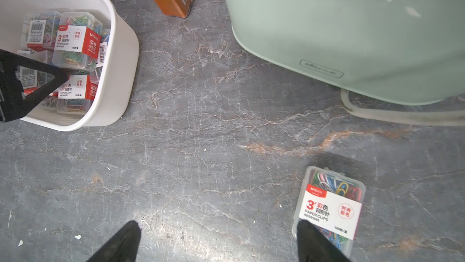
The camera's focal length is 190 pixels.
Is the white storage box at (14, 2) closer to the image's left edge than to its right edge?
yes

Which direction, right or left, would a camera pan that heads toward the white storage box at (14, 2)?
left

